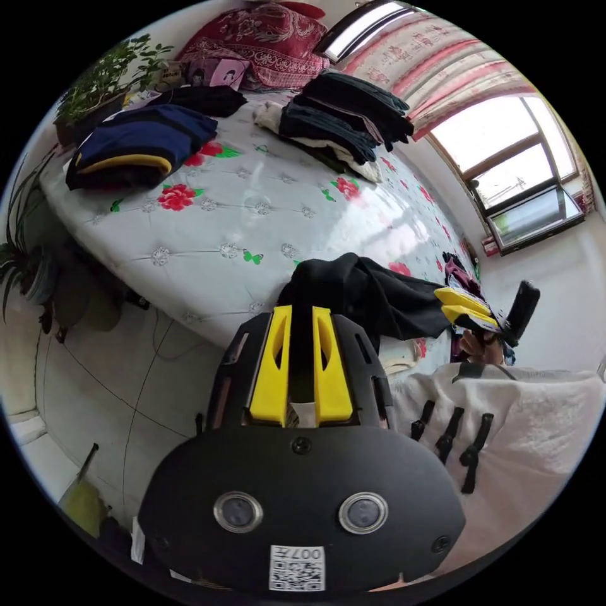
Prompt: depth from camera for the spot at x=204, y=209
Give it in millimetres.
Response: approximately 287mm

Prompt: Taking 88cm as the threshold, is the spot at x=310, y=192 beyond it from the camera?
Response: nope

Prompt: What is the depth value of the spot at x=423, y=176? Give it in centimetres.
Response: approximately 128.0cm

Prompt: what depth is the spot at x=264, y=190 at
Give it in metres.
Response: approximately 0.367m

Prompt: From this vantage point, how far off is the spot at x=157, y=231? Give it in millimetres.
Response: approximately 233mm

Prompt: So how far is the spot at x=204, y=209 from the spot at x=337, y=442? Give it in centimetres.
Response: approximately 39.8cm

